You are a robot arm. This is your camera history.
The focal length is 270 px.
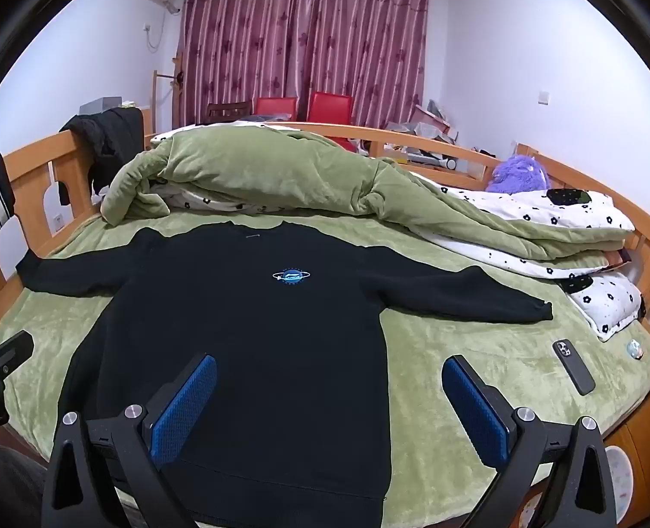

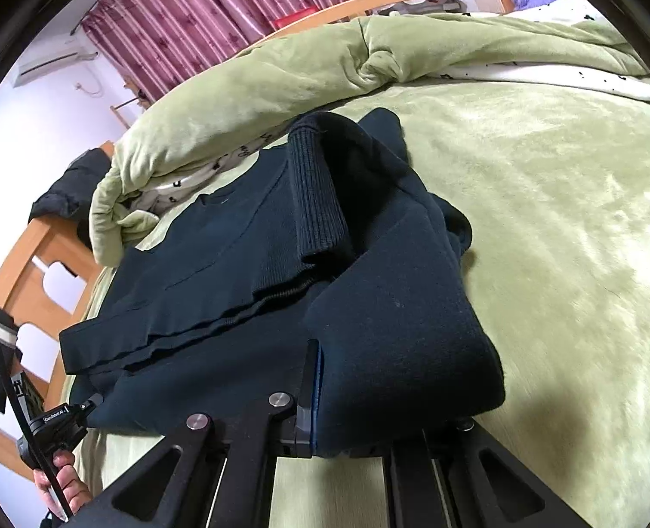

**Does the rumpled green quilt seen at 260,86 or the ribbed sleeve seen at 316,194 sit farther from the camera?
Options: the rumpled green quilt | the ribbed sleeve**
the rumpled green quilt

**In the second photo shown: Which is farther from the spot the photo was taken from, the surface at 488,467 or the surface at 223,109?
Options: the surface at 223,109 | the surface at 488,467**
the surface at 223,109

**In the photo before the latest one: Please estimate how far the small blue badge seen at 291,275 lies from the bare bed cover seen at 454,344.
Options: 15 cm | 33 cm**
33 cm

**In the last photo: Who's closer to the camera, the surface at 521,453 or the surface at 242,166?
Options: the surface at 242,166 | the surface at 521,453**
the surface at 521,453

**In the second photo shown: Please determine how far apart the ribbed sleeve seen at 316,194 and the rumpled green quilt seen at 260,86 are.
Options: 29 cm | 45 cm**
45 cm

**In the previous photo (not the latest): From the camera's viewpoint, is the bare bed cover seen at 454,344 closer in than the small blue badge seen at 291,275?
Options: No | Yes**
Yes

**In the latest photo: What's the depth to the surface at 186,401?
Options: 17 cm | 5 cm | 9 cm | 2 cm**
17 cm

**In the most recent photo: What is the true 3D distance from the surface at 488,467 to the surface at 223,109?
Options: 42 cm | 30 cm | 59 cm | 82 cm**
59 cm

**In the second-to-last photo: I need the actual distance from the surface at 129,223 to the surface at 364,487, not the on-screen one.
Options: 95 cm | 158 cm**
95 cm

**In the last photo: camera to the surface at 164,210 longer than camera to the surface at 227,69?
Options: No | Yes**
Yes

